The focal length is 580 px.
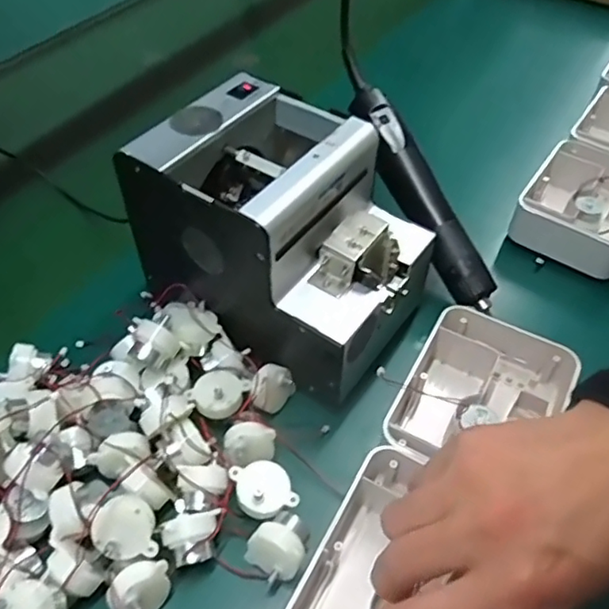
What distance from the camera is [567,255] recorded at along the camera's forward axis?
0.49 m

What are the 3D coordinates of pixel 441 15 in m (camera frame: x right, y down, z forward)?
(0.216, -0.456, 0.921)

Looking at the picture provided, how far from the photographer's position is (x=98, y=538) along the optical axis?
0.32m

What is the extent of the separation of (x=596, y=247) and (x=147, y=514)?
39.2cm

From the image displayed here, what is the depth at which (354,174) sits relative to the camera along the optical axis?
38.2 cm

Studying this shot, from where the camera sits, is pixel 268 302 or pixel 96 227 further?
pixel 96 227

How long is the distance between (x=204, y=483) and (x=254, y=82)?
0.902ft

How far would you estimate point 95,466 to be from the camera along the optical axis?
0.37 m

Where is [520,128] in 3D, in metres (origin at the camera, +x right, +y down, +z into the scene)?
(0.365, -0.297, 0.985)

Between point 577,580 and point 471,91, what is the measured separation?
0.90 meters

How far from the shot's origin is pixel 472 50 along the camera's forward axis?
3.075 feet

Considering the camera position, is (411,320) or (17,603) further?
(411,320)

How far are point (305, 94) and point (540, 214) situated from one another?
1.377ft

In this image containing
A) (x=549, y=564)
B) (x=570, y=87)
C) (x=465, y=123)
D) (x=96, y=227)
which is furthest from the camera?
(x=465, y=123)

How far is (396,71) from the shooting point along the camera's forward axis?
99.8cm

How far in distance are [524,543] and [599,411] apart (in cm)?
7.8

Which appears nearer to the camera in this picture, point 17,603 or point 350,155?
point 17,603

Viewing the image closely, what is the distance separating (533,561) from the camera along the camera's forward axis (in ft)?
0.75

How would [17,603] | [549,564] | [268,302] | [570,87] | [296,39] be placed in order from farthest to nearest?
[570,87] > [296,39] > [268,302] > [17,603] > [549,564]

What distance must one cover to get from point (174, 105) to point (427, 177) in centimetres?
45.2

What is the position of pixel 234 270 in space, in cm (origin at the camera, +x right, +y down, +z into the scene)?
(-4.4, -2.1, 36.8)

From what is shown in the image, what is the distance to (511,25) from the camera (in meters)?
0.88

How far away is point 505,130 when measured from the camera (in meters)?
1.01
